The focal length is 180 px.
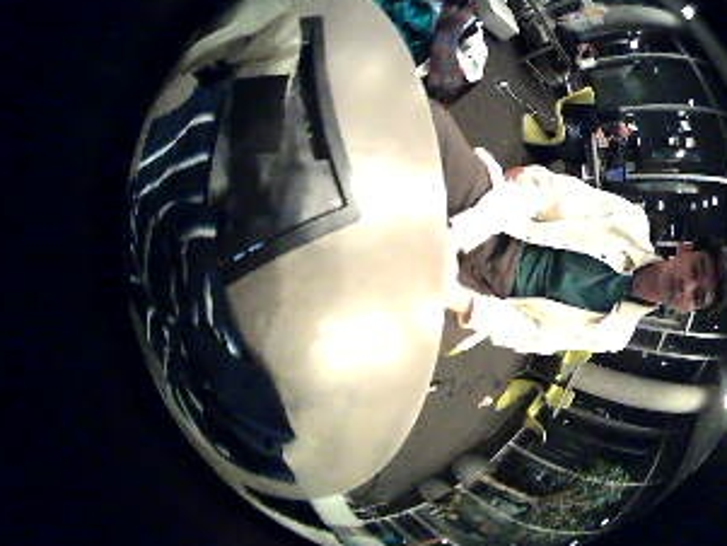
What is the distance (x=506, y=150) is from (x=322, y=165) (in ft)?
5.549

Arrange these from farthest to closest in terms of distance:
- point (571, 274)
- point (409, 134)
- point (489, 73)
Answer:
1. point (489, 73)
2. point (571, 274)
3. point (409, 134)

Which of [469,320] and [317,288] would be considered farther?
[469,320]

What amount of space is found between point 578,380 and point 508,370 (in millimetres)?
1778

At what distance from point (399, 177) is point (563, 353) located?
3148 mm

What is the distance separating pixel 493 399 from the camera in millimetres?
1598

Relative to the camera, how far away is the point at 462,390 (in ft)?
4.434

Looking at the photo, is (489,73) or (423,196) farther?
(489,73)

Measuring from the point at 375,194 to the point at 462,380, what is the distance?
173.0cm

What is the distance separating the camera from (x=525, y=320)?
1.018 feet

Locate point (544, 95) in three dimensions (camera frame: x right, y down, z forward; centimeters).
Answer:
(226.2, -259.9, 84.4)

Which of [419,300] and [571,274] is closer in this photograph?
[419,300]

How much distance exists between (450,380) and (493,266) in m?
1.299

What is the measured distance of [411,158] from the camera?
0.137 meters

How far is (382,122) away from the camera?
0.409 ft

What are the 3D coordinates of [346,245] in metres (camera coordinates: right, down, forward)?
(-0.013, -0.020, 0.144)

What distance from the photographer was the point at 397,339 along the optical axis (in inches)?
6.76

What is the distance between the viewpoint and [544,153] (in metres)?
0.884

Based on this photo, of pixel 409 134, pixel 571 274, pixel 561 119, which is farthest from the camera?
pixel 561 119

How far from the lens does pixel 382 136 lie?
0.421ft

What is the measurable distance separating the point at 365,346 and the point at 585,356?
3.311 metres

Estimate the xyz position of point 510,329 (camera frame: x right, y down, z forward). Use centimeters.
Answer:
(31.5, 15.1, 31.8)

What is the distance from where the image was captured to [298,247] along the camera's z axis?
0.134m
